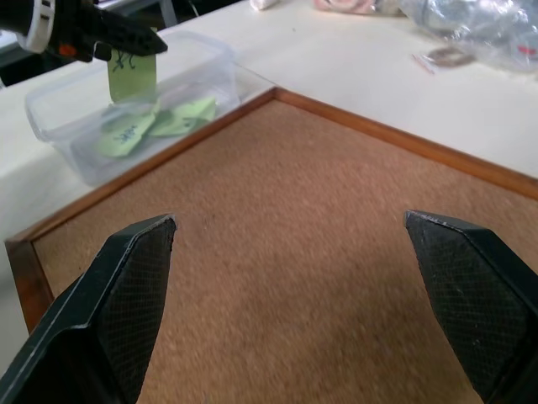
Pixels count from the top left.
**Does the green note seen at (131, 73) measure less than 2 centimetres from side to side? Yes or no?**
no

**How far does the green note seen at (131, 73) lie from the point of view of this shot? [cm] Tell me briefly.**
32.8 centimetres.

